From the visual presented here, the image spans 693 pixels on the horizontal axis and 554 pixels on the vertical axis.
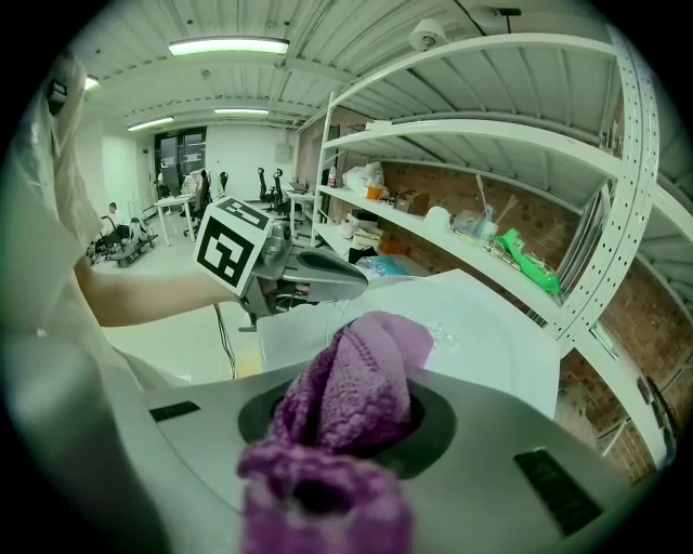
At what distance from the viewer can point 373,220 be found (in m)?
1.657

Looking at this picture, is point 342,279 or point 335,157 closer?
point 342,279

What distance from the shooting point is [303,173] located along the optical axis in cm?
394.6

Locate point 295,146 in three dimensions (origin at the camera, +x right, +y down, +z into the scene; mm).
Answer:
(-1763, -4234, 4247)

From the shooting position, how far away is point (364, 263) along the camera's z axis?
3.568ft

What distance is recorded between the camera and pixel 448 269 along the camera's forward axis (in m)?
1.183

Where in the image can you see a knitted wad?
(352,379)

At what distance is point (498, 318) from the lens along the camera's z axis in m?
0.225

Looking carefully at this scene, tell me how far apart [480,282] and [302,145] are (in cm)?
557.1

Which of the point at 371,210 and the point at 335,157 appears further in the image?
the point at 335,157

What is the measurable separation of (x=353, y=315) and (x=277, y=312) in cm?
8.8

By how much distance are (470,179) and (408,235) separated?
71.4cm

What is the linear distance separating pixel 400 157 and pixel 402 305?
156.9cm

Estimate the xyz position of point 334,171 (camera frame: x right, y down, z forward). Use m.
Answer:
(-0.160, -1.061, 1.442)

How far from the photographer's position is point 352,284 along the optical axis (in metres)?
0.189

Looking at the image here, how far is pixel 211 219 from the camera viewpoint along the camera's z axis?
10.9 cm

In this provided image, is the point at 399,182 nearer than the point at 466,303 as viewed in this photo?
No

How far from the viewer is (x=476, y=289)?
0.302 meters
